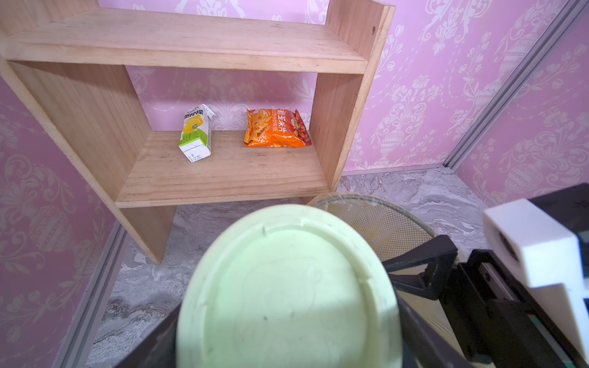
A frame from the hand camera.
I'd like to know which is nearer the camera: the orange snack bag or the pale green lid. pale green lid
